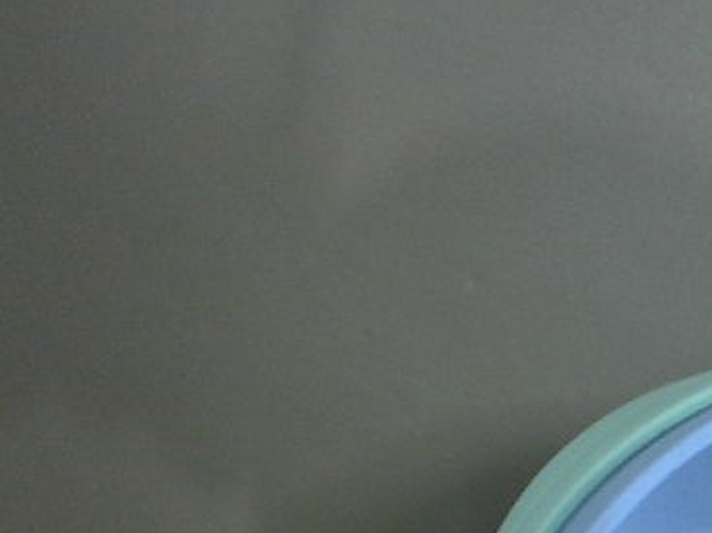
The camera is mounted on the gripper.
how far away is the surface at [635, 194] from the camera in this shot
a: 7cm
b: 13cm
c: 4cm
d: 22cm
d
Need depth of the surface at [28, 113] from the camera.
a: 21cm
b: 34cm
c: 13cm
a
What distance is the surface at [681, 326] from the camera at?
a: 11cm
b: 22cm
c: 45cm
d: 6cm
b
What depth does the camera see the surface at [431, 6] at?
a: 11cm
b: 22cm
c: 6cm
d: 3cm
b
Could you estimate how far the surface at [245, 404] is from the camera?
a: 22cm
b: 15cm
c: 7cm
d: 10cm
a
Depth to the surface at [453, 437], please.
a: 49cm
b: 33cm
c: 22cm
c
Checking: how far is the surface at [379, 28] from my camera right now?
a: 22cm
b: 76cm
c: 50cm
d: 33cm
a
